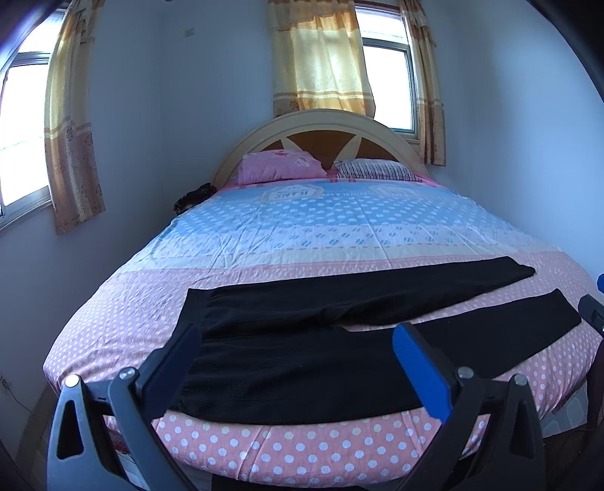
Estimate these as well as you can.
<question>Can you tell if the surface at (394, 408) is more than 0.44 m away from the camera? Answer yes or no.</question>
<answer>no</answer>
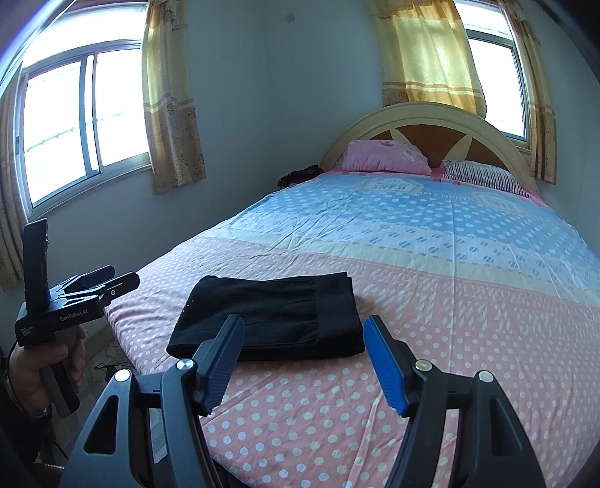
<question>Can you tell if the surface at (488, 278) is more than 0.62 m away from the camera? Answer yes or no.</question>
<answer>no</answer>
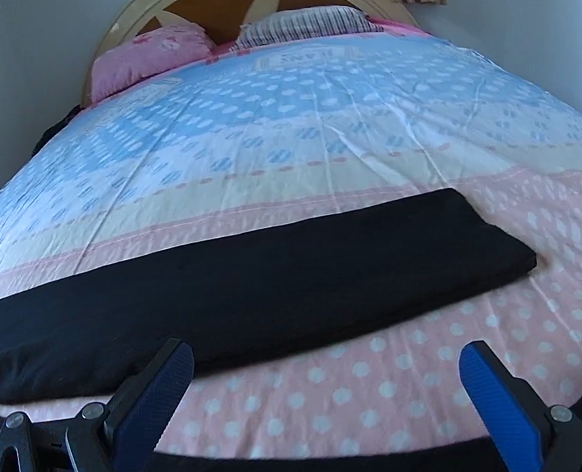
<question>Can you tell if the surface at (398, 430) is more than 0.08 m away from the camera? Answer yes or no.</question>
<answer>yes</answer>
